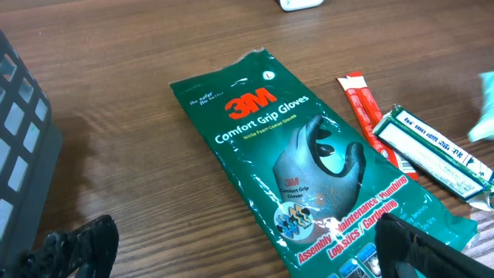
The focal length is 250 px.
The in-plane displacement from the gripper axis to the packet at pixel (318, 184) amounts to 6 cm to the right and 6 cm down.
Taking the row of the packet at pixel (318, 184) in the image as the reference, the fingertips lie below it.
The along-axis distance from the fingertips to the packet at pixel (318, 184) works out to 11 cm.
